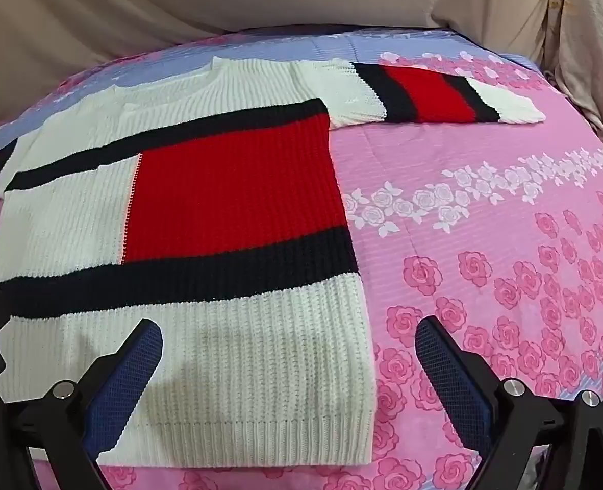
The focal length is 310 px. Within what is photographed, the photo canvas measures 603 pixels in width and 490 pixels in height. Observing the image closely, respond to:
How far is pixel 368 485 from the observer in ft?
0.545

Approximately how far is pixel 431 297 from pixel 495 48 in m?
0.663

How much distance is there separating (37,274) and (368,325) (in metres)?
0.319

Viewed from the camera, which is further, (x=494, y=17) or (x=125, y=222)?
(x=494, y=17)

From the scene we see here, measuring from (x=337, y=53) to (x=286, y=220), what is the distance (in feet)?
1.240

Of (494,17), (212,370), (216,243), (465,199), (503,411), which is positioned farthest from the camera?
(494,17)

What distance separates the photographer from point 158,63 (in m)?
0.495

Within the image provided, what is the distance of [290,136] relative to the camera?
33.8 cm

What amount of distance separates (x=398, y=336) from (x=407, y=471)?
106 mm

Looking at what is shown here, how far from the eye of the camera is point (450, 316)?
9.36 inches

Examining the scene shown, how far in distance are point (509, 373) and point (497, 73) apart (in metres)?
0.586

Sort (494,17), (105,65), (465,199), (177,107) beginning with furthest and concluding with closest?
1. (105,65)
2. (494,17)
3. (177,107)
4. (465,199)

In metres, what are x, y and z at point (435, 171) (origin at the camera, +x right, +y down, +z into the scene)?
(0.151, -0.081, 0.326)

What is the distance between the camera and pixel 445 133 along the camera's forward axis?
36.5 centimetres

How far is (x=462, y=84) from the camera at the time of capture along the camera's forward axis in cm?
43.0

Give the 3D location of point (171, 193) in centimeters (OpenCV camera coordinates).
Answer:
(-13.0, -5.1, 29.6)

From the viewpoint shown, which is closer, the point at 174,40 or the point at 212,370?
the point at 212,370

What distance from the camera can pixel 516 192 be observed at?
0.312 metres

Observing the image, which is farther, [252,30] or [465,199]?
[252,30]

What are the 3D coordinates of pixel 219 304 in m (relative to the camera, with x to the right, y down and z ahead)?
(-0.063, 0.046, 0.236)

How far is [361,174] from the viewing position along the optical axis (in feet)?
1.055

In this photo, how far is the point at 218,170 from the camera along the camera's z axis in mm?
314

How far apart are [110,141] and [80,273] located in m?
0.201
